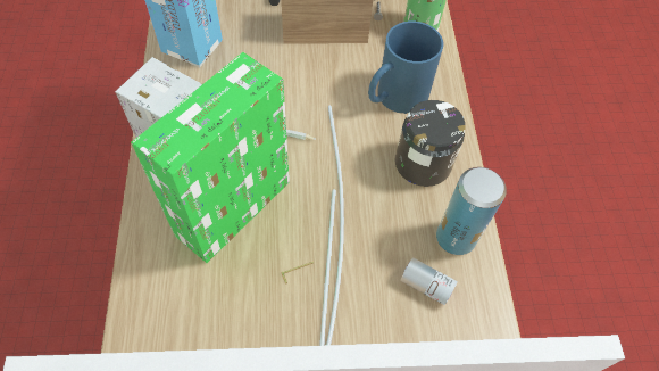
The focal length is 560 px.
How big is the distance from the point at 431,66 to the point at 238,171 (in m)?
0.31

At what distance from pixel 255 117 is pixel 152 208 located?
24.3 centimetres

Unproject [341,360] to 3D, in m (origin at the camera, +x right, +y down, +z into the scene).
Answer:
(0.010, 0.147, 0.469)

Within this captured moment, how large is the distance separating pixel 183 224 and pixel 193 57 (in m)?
0.33

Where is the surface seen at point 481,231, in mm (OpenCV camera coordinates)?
(180, 55, 675)

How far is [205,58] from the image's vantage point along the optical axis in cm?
88.6

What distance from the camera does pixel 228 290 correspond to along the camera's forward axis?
69.5cm

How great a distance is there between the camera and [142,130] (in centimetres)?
69.1

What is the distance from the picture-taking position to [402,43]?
2.723ft

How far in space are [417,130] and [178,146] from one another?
1.001 ft

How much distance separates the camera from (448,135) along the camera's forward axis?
708mm

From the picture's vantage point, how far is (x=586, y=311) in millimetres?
1386

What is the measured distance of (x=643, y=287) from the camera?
4.671 feet

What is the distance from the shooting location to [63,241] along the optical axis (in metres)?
1.43

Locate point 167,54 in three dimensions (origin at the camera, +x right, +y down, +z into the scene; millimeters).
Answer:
(-257, -207, 893)

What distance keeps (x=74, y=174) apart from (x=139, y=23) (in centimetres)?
59.1

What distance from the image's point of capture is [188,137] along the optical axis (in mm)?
556
